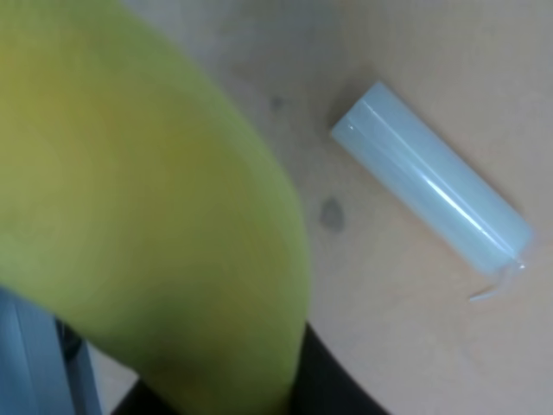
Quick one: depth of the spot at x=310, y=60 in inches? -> 15.6
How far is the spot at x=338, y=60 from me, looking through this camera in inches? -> 15.7
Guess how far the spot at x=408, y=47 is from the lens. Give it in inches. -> 15.9
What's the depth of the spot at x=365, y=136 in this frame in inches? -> 15.1
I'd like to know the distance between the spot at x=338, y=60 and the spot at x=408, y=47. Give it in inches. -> 2.2
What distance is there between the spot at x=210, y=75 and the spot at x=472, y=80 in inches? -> 7.8
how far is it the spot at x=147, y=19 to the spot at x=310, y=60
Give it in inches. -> 4.8
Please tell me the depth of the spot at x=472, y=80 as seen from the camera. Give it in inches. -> 16.1
